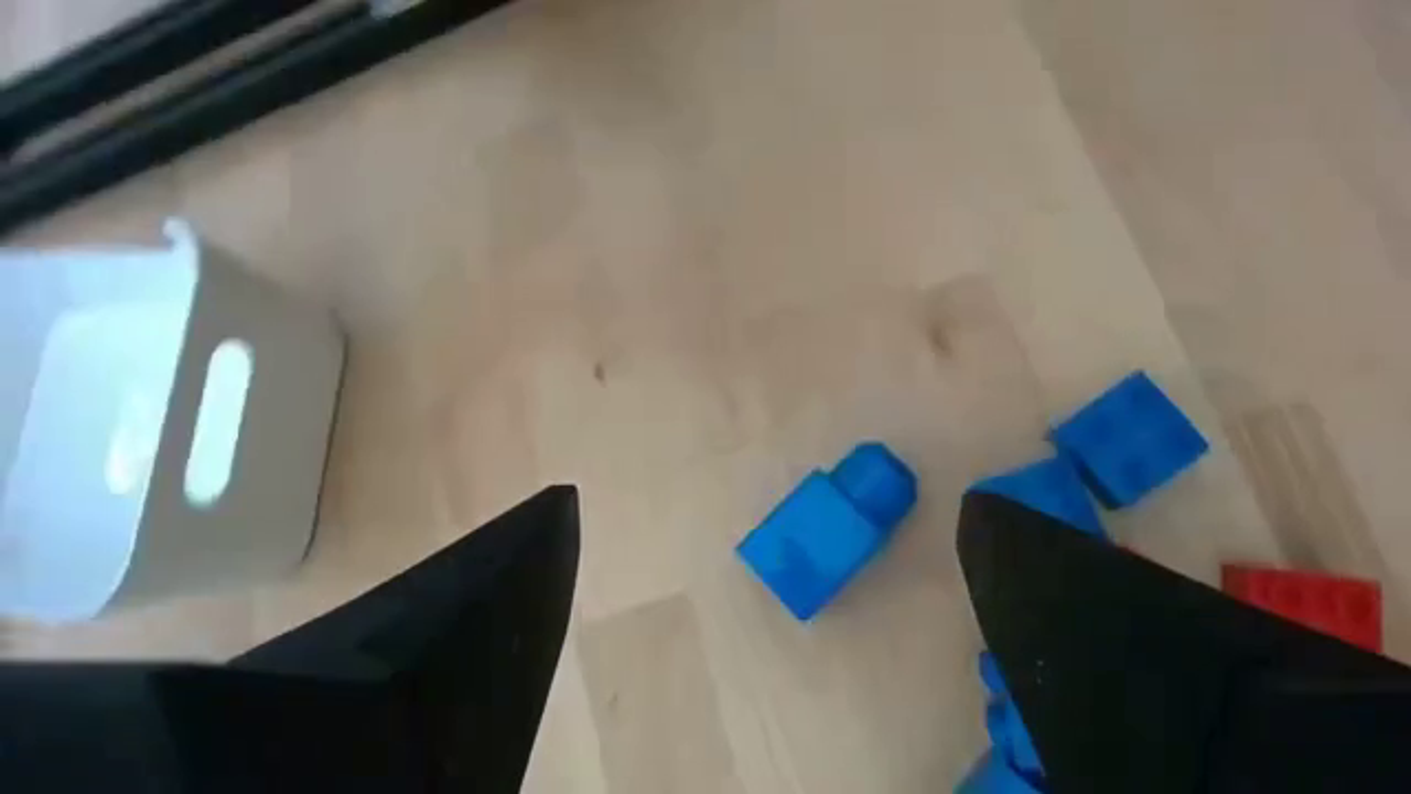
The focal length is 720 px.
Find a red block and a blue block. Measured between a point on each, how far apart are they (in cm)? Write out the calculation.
Red block: at (1326, 603), depth ≈ 20.4 cm
Blue block: at (1129, 440), depth ≈ 22.3 cm
Gap across the image ≈ 6.5 cm
Depth gap = 22.3 − 20.4 = 1.9 cm
Distance = √(gap across the image² + depth gap²) = √(6.5² + 1.9²) = 6.8 cm
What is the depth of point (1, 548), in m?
0.315
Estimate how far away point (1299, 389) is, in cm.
23.2
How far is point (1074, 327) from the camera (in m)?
0.251
